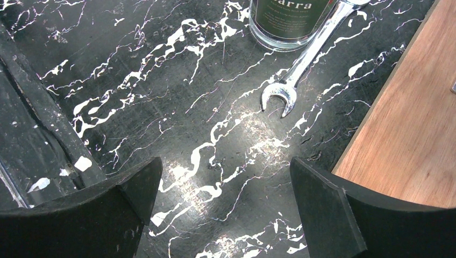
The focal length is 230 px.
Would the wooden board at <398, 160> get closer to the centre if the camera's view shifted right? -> yes
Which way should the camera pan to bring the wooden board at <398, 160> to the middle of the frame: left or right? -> right
